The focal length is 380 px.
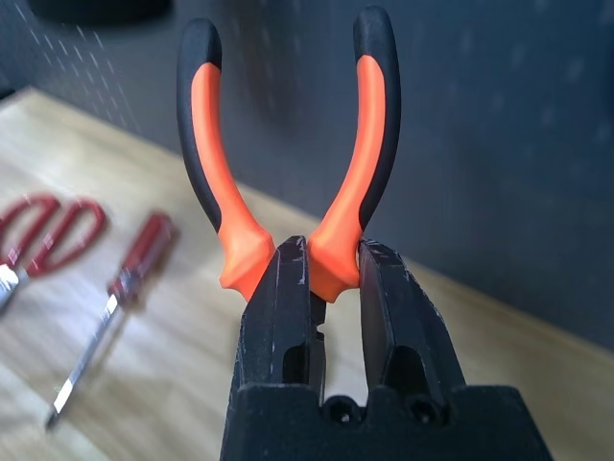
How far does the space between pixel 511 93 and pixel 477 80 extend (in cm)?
1.8

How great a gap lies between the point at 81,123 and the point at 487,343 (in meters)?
0.51

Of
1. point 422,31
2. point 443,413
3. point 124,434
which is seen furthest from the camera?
point 124,434

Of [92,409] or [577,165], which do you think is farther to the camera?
[92,409]

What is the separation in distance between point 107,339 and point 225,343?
93 millimetres

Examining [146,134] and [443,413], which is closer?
[443,413]

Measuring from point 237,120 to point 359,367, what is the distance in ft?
0.73

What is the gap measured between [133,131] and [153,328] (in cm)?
25.2

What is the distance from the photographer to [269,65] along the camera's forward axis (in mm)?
266

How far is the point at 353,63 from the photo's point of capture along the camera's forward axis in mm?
228

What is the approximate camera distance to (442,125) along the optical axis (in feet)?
0.73

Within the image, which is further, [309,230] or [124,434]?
[309,230]

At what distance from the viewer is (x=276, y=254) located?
4.35 inches

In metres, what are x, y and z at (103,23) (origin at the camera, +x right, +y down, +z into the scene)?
(-0.090, -0.094, 0.171)

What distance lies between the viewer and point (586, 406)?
9.73 inches

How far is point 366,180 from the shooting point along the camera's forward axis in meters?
0.12

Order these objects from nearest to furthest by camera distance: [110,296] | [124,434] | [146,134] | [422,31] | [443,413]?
[443,413]
[422,31]
[124,434]
[110,296]
[146,134]

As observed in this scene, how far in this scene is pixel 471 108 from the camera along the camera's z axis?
20.6cm

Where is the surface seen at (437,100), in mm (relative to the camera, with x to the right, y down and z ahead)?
(77, -74, 214)

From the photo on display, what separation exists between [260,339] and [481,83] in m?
0.18

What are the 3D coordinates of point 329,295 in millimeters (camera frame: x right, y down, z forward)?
(9, 21, 127)

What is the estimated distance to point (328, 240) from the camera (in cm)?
12.4

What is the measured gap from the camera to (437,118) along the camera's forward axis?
222mm
